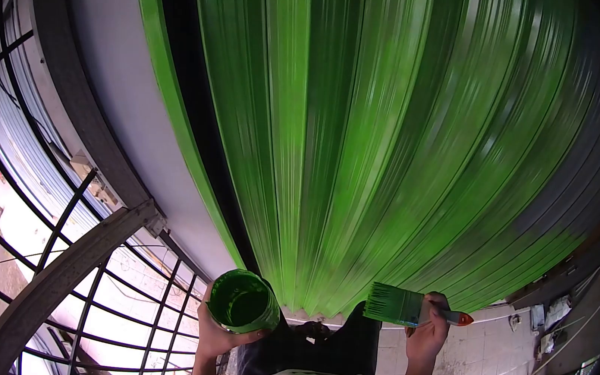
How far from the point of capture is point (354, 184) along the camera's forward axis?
20.53 inches

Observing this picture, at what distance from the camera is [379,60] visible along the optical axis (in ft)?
1.015

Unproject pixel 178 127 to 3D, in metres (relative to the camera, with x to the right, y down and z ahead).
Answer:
(-0.216, -0.108, 0.360)

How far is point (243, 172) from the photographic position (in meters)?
0.532

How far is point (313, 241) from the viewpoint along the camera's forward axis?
2.603 ft

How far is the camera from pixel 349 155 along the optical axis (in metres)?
0.488

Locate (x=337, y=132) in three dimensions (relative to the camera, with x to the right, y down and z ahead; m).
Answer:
(0.077, -0.110, 0.453)

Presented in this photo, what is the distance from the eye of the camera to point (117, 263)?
179.7cm

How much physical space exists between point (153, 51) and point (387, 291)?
0.478 m

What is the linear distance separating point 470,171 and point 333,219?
422 mm

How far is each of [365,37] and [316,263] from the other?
2.866 feet

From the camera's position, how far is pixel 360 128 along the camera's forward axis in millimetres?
422

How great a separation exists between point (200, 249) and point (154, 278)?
1.617 metres

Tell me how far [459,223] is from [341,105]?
1.633 ft

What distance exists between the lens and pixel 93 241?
1.215 ft

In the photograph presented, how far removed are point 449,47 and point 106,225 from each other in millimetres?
821

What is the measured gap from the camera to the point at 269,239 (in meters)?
0.826

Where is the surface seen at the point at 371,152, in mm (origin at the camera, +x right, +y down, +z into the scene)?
(139, -68, 427)
